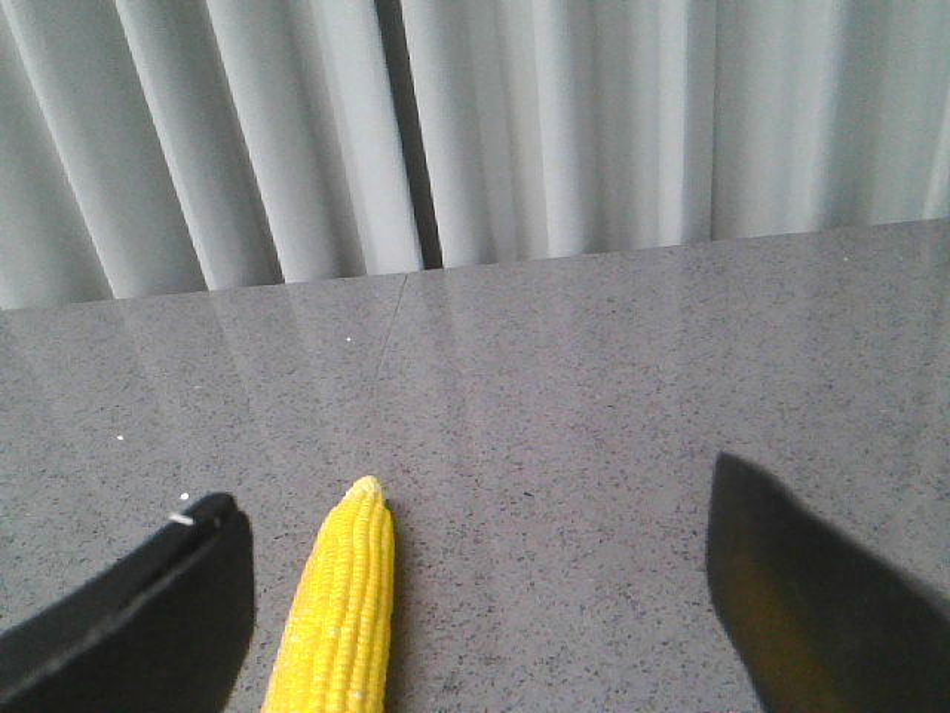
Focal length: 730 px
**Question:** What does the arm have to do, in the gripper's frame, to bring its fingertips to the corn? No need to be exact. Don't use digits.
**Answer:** left: six centimetres / down: seventeen centimetres / forward: fifteen centimetres

